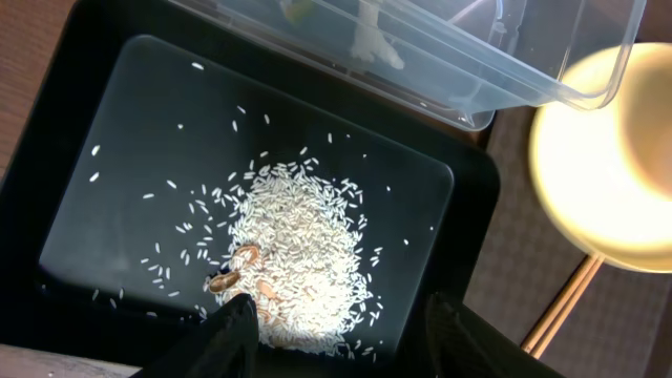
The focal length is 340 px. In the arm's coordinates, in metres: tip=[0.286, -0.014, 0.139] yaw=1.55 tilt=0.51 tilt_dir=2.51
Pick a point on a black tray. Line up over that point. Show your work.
Black tray: at (80, 232)
Going straight down, the gripper lands at: (272, 230)
Error right in the picture ≈ -0.113 m
Error up in the picture ≈ 0.002 m
Picture right, in the arm's axes = (cos(yaw), sin(yaw)) = (cos(1.55), sin(1.55)) = (0.021, 1.000)
Picture up, in the arm's axes = (-sin(yaw), cos(yaw)) = (-1.000, 0.021)
Move = error right · picture right + error up · picture up = -0.113 · (0.021, 1.000) + 0.002 · (-1.000, 0.021) = (-0.004, -0.113) m
New position = tip + move = (0.286, -0.014) + (-0.004, -0.113) = (0.282, -0.127) m
Length of the move = √((-0.004)² + (-0.113)²) = 0.113 m
Lined up before the move (within 0.02 m)? 0.113 ≥ 0.02, so no
